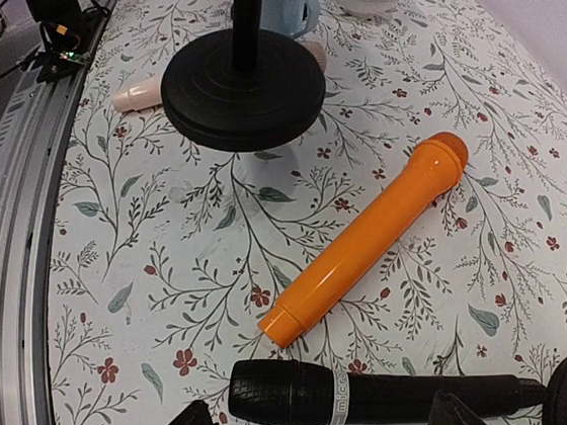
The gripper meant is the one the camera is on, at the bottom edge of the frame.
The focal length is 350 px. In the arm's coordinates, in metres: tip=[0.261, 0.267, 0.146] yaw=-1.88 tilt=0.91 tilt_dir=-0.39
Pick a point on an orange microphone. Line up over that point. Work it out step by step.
Orange microphone: at (436, 164)
Spot straight below the gripper: (304, 410)
Gap right in the picture: about 0.105 m
Gap up in the picture: about 0.176 m
Picture right, in the arm's axes = (cos(yaw), sin(yaw)) = (cos(-1.88), sin(-1.88)) = (-0.304, -0.953)
Picture up, in the arm's axes = (-sin(yaw), cos(yaw)) = (0.953, -0.304)
Move = gap right * picture right + gap up * picture up = 0.105 * (-0.304, -0.953) + 0.176 * (0.953, -0.304) = (0.136, -0.154) m
New position = tip + move = (0.261, 0.267) + (0.136, -0.154) = (0.397, 0.113) m
Distance to move = sqrt(0.136^2 + (-0.154)^2) = 0.205 m
Lined up already (within 0.02 m)? 0.205 >= 0.02, so no
